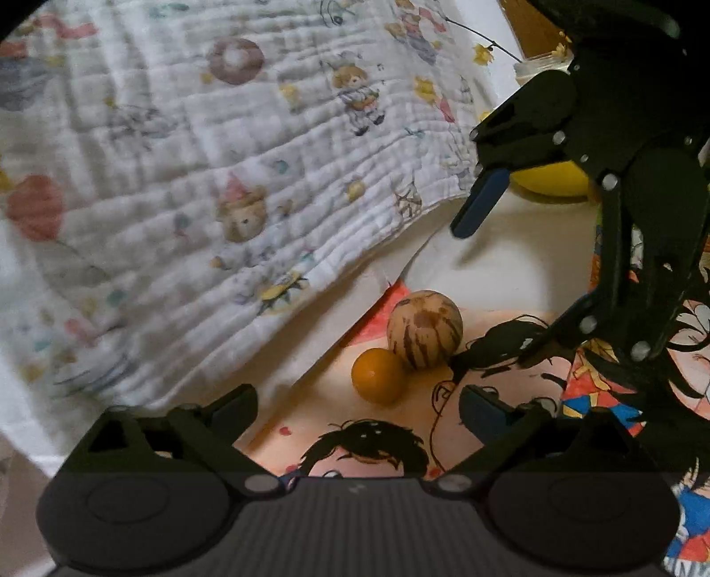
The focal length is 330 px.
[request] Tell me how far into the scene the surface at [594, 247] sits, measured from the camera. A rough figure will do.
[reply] I'd say 23cm.
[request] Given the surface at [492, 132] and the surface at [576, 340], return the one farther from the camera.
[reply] My answer is the surface at [492, 132].
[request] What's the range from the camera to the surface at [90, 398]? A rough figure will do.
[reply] The surface at [90, 398] sits about 8cm away.
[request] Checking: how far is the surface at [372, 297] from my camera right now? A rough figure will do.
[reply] Maybe 23cm.
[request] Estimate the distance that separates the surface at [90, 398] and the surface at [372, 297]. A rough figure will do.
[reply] 19cm
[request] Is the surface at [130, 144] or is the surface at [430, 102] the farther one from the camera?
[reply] The surface at [430, 102], it's more distant.
